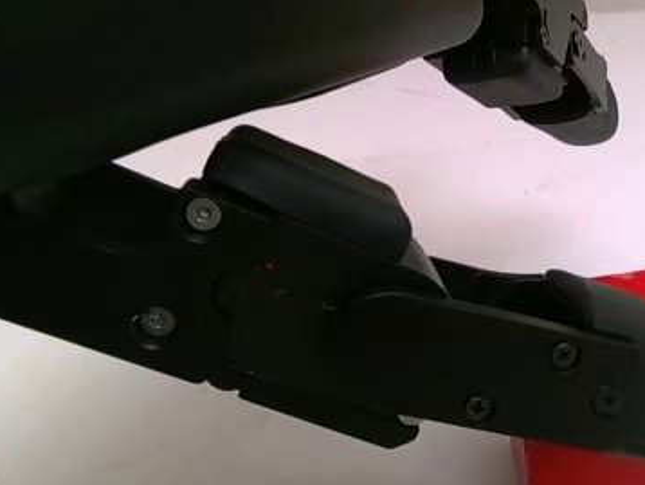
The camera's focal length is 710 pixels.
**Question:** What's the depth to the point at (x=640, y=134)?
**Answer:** Around 31.3 cm.

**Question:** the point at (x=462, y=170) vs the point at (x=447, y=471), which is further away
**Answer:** The more distant is the point at (x=462, y=170).

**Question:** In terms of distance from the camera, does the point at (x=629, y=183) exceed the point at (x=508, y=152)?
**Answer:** No.

